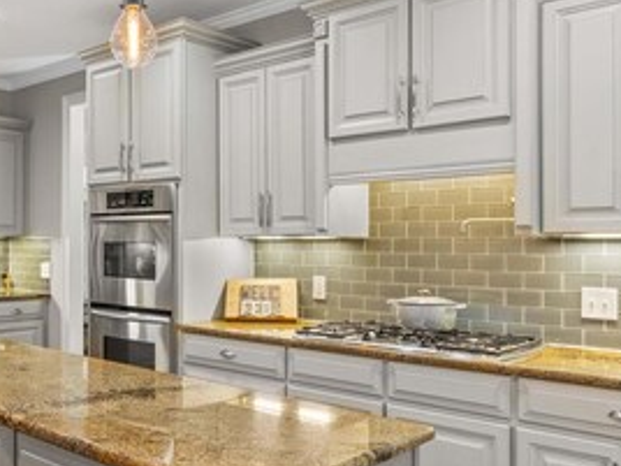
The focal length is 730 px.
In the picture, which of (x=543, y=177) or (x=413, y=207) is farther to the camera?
(x=413, y=207)

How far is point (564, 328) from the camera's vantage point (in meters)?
3.22

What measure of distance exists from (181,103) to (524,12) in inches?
67.3

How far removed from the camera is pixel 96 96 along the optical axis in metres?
4.25

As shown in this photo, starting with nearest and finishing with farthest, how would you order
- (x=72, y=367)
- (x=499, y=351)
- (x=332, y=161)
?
(x=72, y=367), (x=499, y=351), (x=332, y=161)

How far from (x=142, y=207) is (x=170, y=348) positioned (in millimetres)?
790

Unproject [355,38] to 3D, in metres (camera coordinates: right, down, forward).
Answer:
(0.18, -0.86, 3.35)

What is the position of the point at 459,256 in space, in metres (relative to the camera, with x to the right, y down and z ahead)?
(0.65, 0.11, 3.50)

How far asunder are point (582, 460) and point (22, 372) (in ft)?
6.11

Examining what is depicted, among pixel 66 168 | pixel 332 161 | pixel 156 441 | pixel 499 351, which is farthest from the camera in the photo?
pixel 66 168

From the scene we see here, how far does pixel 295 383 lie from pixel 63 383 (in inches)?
52.5

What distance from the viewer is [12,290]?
5650 mm

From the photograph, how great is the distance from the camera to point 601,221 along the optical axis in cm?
283

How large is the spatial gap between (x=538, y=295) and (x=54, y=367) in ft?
6.61

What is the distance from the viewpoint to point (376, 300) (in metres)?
3.76

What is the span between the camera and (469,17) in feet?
10.0

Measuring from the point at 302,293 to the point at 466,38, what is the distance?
1.59 metres

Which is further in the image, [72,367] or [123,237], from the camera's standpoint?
[123,237]

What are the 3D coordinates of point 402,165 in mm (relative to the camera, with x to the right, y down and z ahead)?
(363, -283, 3223)

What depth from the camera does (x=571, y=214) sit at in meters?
2.88

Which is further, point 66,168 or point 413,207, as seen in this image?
point 66,168

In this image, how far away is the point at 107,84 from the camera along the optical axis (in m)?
4.20

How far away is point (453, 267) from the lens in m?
3.52
